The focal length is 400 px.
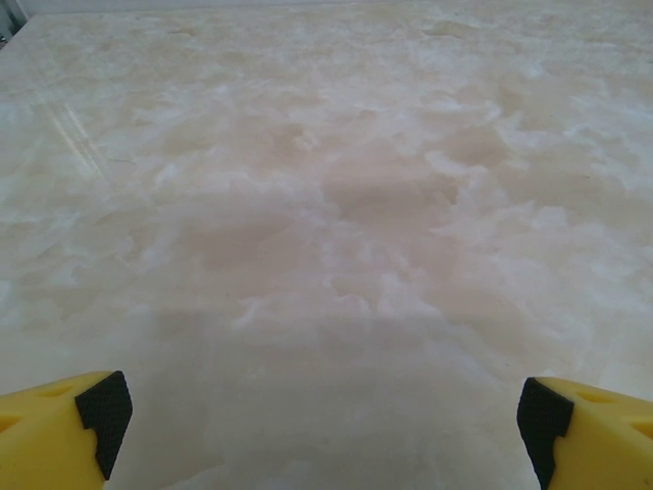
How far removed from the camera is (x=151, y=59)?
306 mm

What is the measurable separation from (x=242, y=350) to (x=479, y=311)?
100 mm

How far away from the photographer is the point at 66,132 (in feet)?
0.84

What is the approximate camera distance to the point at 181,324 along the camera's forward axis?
170 millimetres

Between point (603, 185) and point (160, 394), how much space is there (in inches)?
9.31

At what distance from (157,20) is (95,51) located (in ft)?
0.21

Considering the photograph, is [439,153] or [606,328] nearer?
[606,328]

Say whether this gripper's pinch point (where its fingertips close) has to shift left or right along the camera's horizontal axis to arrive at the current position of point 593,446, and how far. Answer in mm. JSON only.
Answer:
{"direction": "right", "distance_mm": 47}

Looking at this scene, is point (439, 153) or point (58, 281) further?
point (439, 153)

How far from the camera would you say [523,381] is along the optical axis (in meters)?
0.15

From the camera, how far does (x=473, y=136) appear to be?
0.779 ft

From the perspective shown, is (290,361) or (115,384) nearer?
(115,384)

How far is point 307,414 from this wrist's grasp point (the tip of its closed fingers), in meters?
0.06

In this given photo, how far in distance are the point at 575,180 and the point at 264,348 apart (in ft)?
0.60

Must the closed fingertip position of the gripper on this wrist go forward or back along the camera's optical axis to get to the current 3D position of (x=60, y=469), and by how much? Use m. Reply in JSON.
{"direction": "back", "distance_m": 0.022}

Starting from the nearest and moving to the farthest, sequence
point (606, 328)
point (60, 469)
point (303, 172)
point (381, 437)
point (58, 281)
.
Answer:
point (60, 469) < point (381, 437) < point (606, 328) < point (58, 281) < point (303, 172)

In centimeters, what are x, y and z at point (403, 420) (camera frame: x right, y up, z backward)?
(3.0, -6.2, -14.4)

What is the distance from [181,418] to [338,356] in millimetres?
63

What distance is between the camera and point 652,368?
15.2 centimetres

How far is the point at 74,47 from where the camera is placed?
1.063ft

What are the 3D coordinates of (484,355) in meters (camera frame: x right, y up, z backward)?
(0.065, -0.042, -0.157)

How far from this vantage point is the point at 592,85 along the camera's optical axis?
265 millimetres

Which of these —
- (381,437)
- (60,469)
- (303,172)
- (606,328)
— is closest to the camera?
(60,469)

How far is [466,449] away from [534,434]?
57mm

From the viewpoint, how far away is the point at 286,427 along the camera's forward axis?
144 mm

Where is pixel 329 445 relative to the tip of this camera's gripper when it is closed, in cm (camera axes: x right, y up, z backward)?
(0.2, -3.5, -4.6)

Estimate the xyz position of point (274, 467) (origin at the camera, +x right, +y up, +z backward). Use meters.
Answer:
(-0.015, -0.075, -0.136)
